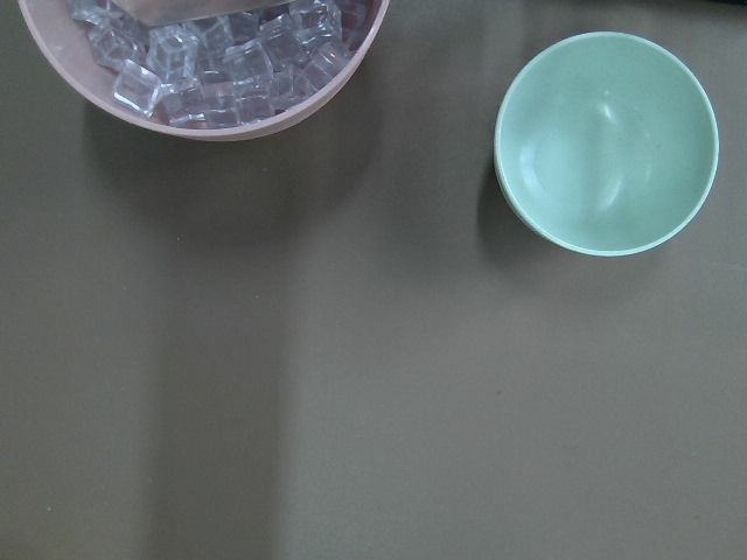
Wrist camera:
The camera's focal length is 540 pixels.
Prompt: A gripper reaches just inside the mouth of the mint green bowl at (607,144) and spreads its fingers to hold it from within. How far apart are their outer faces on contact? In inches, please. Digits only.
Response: 5.0

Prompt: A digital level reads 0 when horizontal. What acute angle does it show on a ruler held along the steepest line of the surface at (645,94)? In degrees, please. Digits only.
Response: 66

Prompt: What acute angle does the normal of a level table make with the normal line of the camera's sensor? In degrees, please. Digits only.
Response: 2

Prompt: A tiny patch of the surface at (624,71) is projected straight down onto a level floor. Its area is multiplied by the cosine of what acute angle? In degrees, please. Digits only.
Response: 66

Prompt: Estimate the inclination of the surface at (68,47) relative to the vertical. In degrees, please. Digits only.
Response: 14

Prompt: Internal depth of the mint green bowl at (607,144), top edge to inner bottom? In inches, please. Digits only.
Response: 2.0

